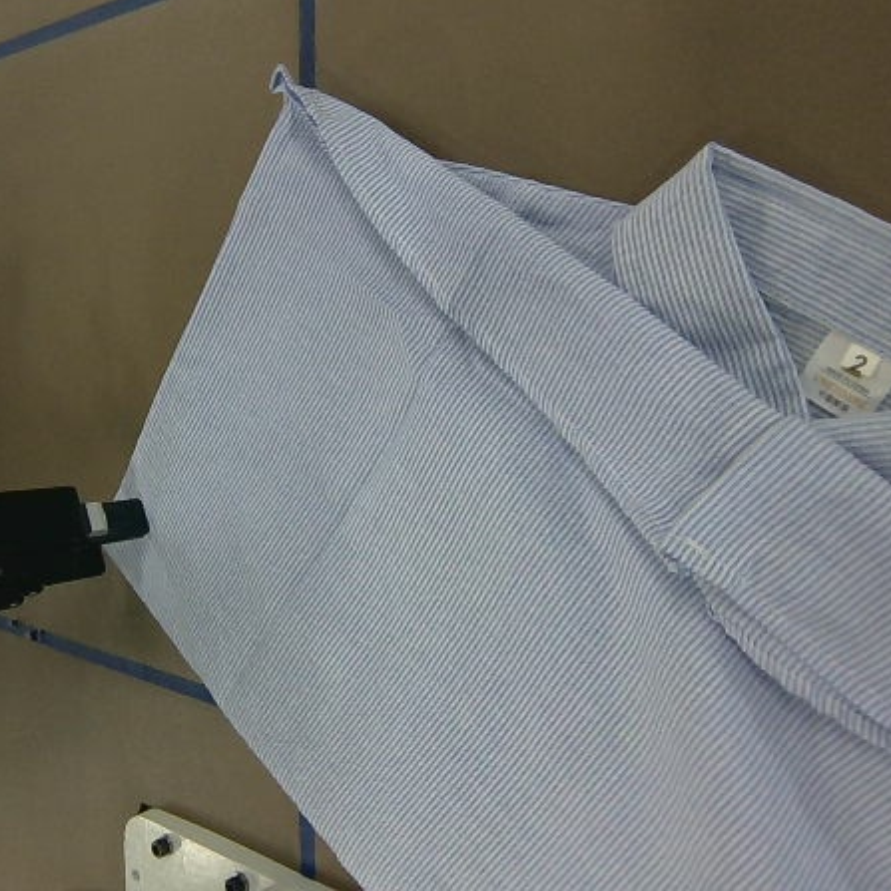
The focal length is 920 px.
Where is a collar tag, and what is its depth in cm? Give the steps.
Pixel: (848, 377)
Edge pixels: (829, 411), (866, 349)
Size in the image = √((866 − 829)² + (411 − 349)²) = 72 px
Actual size ≈ 2.4 cm
Distance = focal length × actual size / size in the image = 920 × 2.4 / 72 = 30.7 cm
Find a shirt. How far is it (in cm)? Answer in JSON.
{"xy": [515, 553], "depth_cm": 38.3}
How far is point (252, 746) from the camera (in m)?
0.48
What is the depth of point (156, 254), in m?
0.53
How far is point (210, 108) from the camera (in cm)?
49.2
